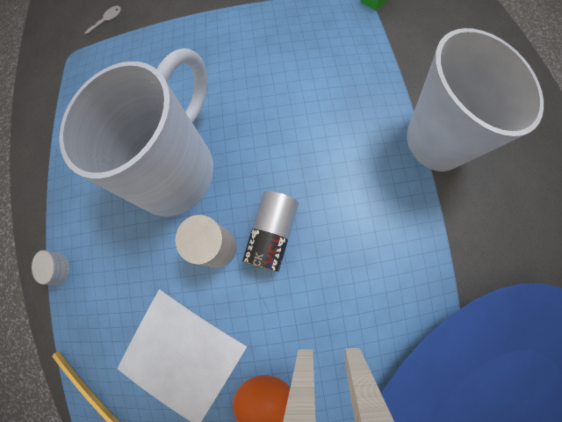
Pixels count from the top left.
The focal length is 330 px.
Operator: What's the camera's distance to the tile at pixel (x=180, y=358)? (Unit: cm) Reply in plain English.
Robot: About 22.0 cm from the camera.
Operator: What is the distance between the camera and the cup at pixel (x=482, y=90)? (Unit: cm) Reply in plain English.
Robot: Depth: 20.1 cm.
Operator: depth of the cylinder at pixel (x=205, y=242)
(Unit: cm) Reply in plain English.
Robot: It's roughly 19.2 cm from the lens.
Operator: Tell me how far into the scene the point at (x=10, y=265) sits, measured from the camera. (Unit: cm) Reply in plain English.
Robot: 119.8 cm from the camera.
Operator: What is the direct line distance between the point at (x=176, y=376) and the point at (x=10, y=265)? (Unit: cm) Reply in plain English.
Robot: Best guess: 156.8 cm.
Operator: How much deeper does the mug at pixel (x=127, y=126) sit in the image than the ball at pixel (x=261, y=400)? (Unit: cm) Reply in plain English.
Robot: 4.3 cm more distance.
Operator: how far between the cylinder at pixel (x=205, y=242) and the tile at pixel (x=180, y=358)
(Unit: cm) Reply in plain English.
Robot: Straight line: 9.9 cm.
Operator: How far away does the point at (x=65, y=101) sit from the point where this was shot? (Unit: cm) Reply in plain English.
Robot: It's 27.7 cm away.
